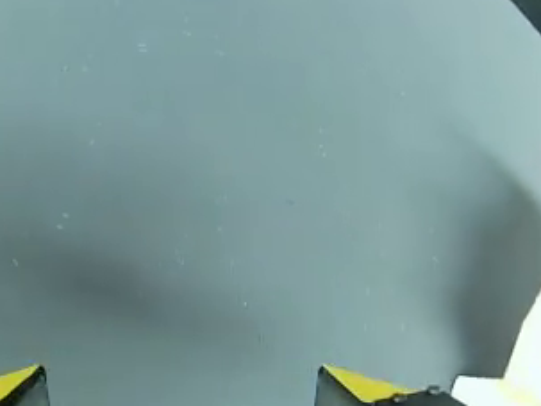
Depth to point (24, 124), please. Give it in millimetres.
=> It's about 161 mm away.
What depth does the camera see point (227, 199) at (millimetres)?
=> 193 mm or so.
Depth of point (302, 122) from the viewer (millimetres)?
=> Looks like 217 mm.
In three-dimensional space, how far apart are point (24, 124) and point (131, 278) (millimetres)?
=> Somewhere around 99 mm.
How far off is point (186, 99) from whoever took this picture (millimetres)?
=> Point (186, 99) sits about 195 mm away.
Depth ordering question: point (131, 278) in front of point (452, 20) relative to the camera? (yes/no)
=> yes
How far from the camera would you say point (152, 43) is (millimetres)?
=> Estimated at 194 mm.
